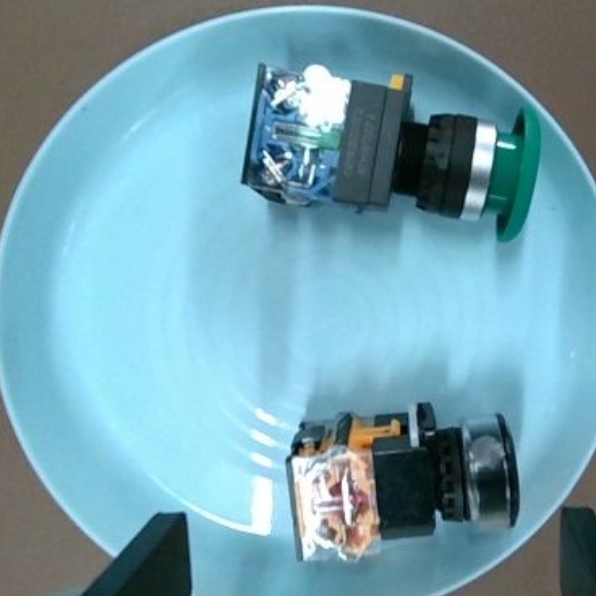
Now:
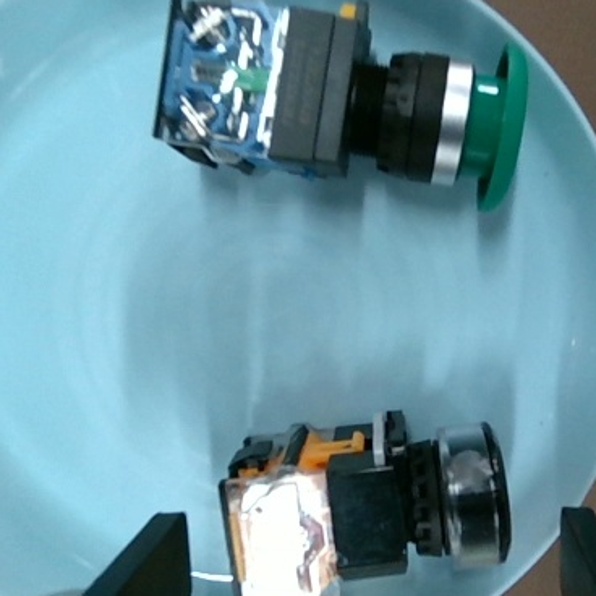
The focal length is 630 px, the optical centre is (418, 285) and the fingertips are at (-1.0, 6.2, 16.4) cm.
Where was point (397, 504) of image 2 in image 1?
[428, 478]
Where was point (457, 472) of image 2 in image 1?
[477, 453]
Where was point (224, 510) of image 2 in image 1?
[289, 481]
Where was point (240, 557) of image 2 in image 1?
[301, 519]
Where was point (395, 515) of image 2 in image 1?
[426, 487]
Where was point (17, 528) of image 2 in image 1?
[113, 490]
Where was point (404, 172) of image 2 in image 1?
[438, 210]
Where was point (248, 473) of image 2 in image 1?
[306, 452]
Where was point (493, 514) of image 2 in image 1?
[505, 488]
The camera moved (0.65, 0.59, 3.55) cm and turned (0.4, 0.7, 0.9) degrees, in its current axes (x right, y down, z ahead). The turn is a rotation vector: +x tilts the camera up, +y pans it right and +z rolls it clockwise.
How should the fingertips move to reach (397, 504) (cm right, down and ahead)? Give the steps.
Same point in image 1: (428, 478)
Lens distortion: small
Corrected for the turn = (428, 478) rotated by (-0.4, -0.7, -0.9) degrees = (423, 483)
Disparity in x = 423 − 397 = 26 px
Pixels from centre = 423 − 418 = 5 px
Depth = (focal length × move right − pixels from centre × move ahead) ÷ disparity = (630 × 0.65 − 5 × 3.55) ÷ 26 = (409.5 − 17.75) ÷ 26 = 391.75 ÷ 26 = 15.1 cm
Right of the camera = (x − centre x) × depth ÷ focal length = (397 − 418) × 15.1 ÷ 630 = -0.5 cm
Down from the camera = (y − centre y) × depth ÷ focal length = (504 − 285) × 15.1 ÷ 630 = 5.2 cm
Offset = (right, down, depth) − fingertips = (-0.5, 5.2, 15.1) − (-1.0, 6.2, 16.4) = (0.5, -1.0, -1.3) cm
Between the fingers? maybe
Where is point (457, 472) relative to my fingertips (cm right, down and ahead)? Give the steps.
Same point in image 1: (477, 453)
Lens distortion: small
Corrected for the turn = (477, 453) rotated by (-0.4, -0.7, -0.9) degrees = (472, 457)
Disparity in x = 472 − 457 = 15 px
Pixels from centre = 472 − 418 = 54 px
Depth = (focal length × move right − pixels from centre × move ahead) ÷ disparity = (630 × 0.65 − 54 × 3.55) ÷ 15 = (409.5 − 191.7) ÷ 15 = 217.8 ÷ 15 = 14.5 cm
Right of the camera = (x − centre x) × depth ÷ focal length = (457 − 418) × 14.5 ÷ 630 = 0.9 cm
Down from the camera = (y − centre y) × depth ÷ focal length = (472 − 285) × 14.5 ÷ 630 = 4.3 cm
Offset = (right, down, depth) − fingertips = (0.9, 4.3, 14.5) − (-1.0, 6.2, 16.4) = (1.9, -1.9, -1.9) cm
Between the fingers? no
